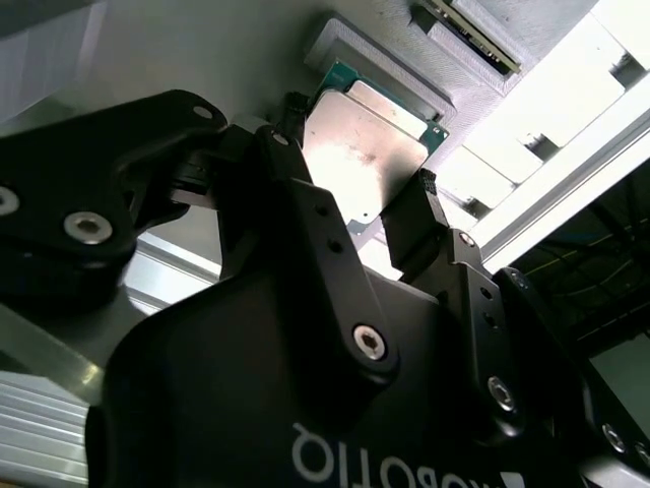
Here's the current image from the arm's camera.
depth to the spot at [149, 70] - 15 cm.
the grey holder located at [381, 61] observed depth - 14 cm.
which nearer the spot at [559, 242] or the spot at [433, 253] - The spot at [433, 253].
